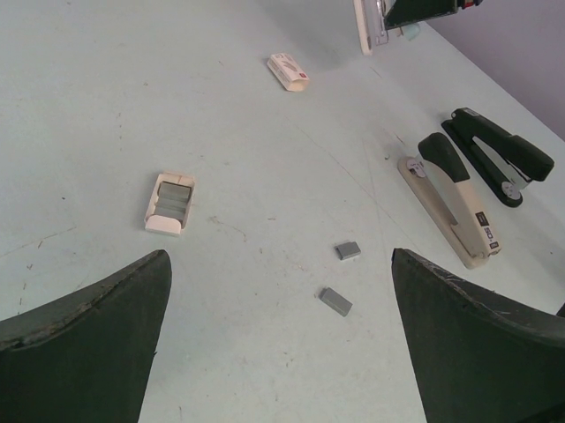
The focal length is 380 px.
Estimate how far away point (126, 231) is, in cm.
31.8
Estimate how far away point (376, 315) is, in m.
0.34
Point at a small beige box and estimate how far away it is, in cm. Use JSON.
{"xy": [284, 66], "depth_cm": 48.0}
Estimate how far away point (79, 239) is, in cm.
30.2
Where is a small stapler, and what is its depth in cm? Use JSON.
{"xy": [510, 163], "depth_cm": 47.7}
